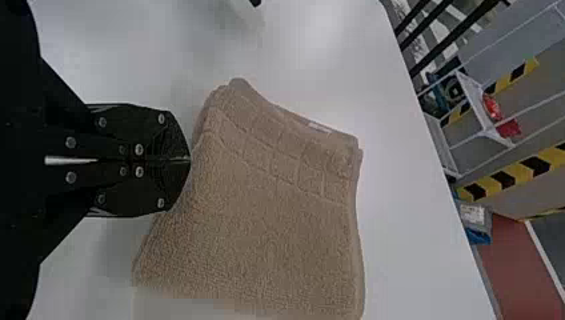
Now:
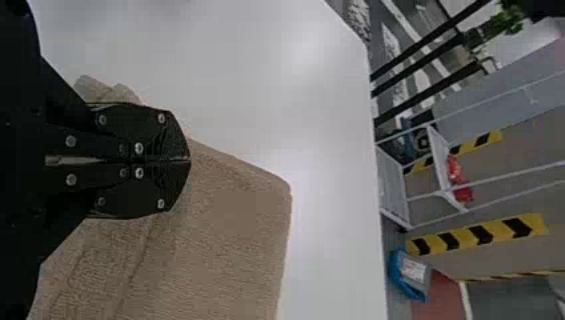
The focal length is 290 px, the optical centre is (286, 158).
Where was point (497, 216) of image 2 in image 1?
[549, 143]
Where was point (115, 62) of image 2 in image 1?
[227, 50]
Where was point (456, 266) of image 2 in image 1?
[516, 203]
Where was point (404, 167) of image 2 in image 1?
[441, 120]
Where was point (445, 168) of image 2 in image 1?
[483, 108]
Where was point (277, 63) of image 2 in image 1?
[320, 33]
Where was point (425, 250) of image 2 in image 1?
[480, 193]
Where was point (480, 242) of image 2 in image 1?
[536, 173]
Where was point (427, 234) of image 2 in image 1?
[478, 177]
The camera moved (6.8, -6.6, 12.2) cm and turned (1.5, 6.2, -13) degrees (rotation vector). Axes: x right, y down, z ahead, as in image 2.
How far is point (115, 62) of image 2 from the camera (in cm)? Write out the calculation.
Match in image 1: (227, 50)
Lens distortion: small
Corrected for the turn = (227, 50) rotated by (-1.5, -6.2, 13) degrees = (220, 42)
Disparity in x = 220 - 115 = 105 px
Pixels from centre = 220 - 286 = -66 px
Depth = (focal length * move right - pixels from centre * move ahead) / disparity = (290 * 6.8 - (-66) * 12.2) / 105 = (1972 - (-805.2)) / 105 = 2777.2 / 105 = 26.4 cm
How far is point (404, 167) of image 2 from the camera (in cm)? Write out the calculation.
Match in image 1: (441, 120)
Lens distortion: small
Corrected for the turn = (441, 120) rotated by (-1.5, -6.2, 13) degrees = (406, 160)
Disparity in y = 160 - 167 = -7 px, too small to triangulate
Depth by eye ≈ 242.3 cm
